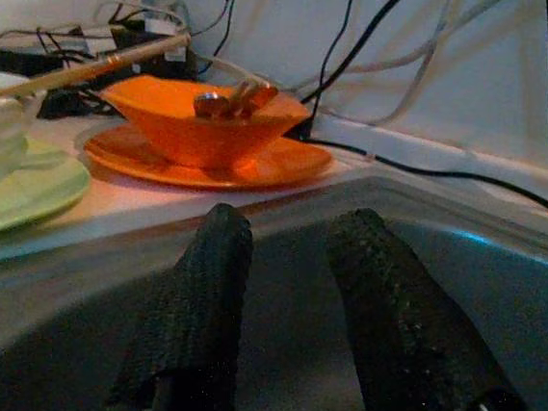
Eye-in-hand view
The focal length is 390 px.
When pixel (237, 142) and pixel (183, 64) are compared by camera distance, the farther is pixel (183, 64).
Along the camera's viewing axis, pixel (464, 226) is 30.2 centimetres out.
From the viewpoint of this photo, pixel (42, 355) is 15.8 centimetres away.
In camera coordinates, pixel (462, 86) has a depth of 36.7 centimetres.
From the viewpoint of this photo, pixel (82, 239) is 21.5 centimetres away.
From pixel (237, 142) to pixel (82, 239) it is 13.7 centimetres.
